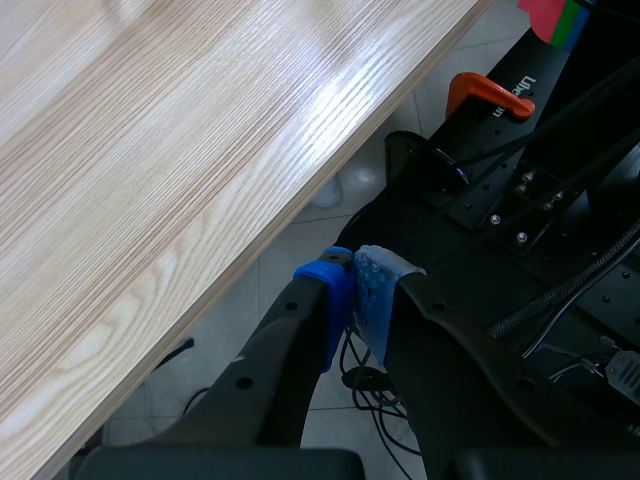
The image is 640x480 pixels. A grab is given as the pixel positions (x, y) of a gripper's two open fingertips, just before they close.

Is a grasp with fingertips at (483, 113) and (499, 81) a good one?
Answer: Yes

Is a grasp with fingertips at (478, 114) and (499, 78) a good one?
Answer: Yes

